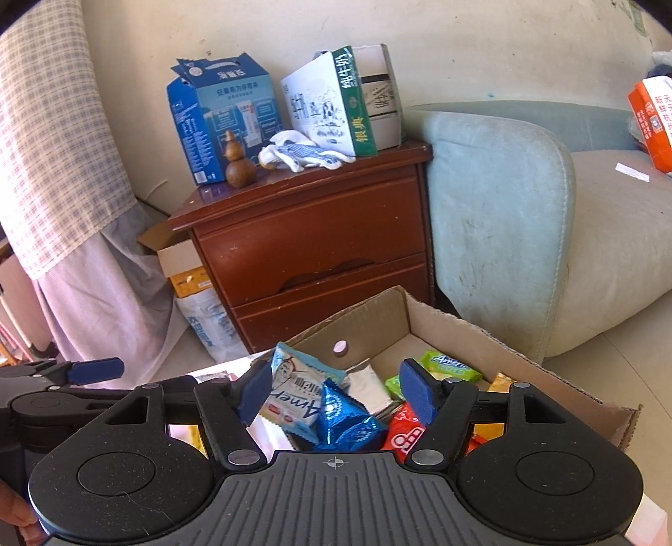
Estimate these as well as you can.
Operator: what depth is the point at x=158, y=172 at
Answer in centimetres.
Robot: 80 cm
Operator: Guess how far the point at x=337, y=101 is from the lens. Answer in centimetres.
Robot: 47 cm
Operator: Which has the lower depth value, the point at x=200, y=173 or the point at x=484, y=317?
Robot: the point at x=484, y=317
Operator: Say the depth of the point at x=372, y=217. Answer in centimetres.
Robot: 57 cm
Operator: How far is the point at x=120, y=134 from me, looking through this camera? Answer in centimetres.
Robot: 71 cm
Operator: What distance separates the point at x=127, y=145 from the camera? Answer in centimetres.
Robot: 73 cm
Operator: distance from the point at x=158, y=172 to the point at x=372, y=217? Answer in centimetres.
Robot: 70 cm
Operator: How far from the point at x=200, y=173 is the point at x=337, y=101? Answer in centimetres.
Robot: 38 cm
